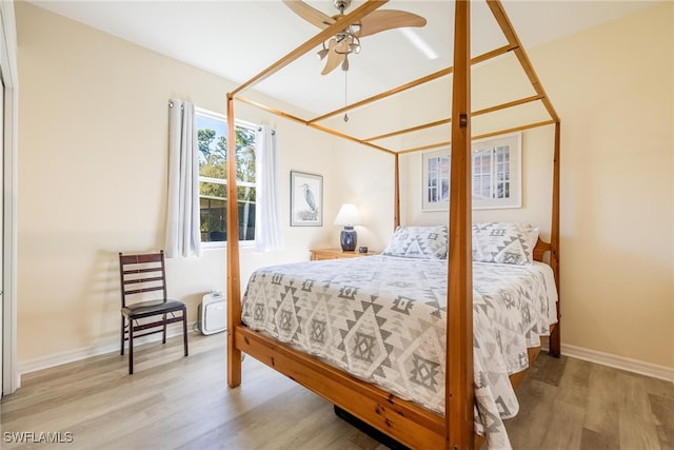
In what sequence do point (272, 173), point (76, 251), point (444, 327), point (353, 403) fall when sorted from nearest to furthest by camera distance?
point (444, 327)
point (353, 403)
point (76, 251)
point (272, 173)

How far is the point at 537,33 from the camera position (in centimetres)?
256

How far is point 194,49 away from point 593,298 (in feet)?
13.4

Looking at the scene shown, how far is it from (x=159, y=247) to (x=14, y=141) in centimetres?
127

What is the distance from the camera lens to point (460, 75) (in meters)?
1.04

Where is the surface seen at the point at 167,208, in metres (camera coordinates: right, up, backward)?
(-1.62, 0.16, -2.91)

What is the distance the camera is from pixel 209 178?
3.28 meters

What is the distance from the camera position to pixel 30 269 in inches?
88.4

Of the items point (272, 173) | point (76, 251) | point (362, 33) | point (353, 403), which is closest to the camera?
point (353, 403)

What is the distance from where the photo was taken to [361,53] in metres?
2.80

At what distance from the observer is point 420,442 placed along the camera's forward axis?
113 centimetres

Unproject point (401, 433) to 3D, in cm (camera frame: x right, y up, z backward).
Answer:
(26, -82, -119)

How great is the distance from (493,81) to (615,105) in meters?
1.02

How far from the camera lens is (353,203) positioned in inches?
167

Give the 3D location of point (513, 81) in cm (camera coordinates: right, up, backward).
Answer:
(168, 136, -288)

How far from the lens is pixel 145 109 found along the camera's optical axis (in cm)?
279

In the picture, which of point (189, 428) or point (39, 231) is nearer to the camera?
point (189, 428)

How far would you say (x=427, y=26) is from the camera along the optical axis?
94.7 inches

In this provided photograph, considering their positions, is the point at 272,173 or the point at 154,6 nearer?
the point at 154,6

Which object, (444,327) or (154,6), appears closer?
(444,327)

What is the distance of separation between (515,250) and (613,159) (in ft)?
3.41

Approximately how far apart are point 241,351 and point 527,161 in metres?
2.91

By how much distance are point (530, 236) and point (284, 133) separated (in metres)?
3.00
